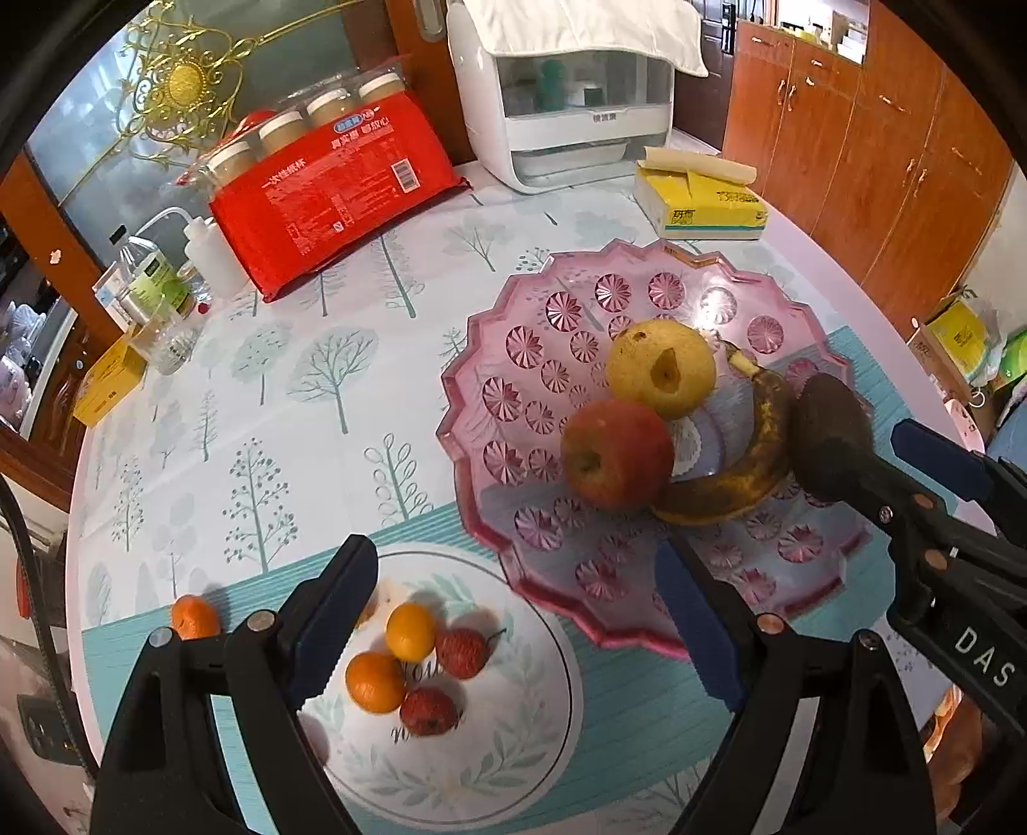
Tracing a straight line with your finger from the red apple toward the red package, do you move left or right? Left
To make the red apple's bounding box enclose the red package as well, do you extend it on the right or left side? Left
Scanned at equal distance, which of the red package or the red apple would fill fewer pixels of a time-of-flight sensor's image? The red apple
If someone wrote a plus sign in front of their answer for the length of the red package minus the length of the red apple, did they err? No
